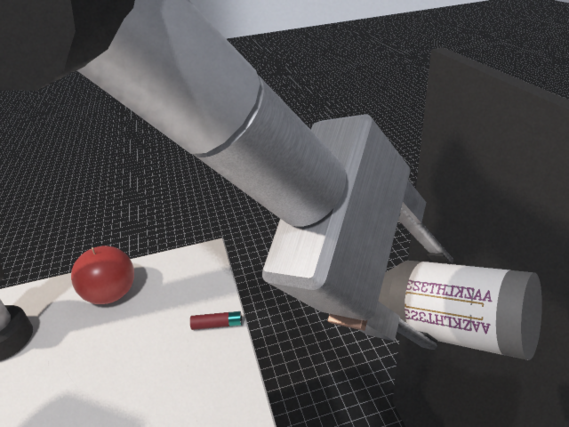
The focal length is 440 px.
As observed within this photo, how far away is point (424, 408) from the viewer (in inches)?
38.98

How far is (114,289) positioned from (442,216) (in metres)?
0.522

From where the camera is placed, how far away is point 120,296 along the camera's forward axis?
2.007 ft

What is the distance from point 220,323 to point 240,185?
41.1 cm

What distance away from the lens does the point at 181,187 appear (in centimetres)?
221.5

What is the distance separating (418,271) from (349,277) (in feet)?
0.468

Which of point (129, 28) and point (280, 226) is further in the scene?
point (280, 226)

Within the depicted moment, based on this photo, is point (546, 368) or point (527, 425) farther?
point (527, 425)

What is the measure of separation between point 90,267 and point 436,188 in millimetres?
544

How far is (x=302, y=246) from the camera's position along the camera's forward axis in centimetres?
21.2

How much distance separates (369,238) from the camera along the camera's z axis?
0.228 m

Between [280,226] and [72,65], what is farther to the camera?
[280,226]

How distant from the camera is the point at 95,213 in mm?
2073

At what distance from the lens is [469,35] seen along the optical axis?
13.440 ft

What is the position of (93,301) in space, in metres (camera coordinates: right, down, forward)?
(-0.256, 0.118, 0.595)

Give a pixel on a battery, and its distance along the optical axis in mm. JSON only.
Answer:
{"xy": [215, 320], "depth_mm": 565}

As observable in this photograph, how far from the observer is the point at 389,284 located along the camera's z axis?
346 millimetres

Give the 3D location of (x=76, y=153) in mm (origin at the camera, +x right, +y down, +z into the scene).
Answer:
(-1241, -357, 2636)
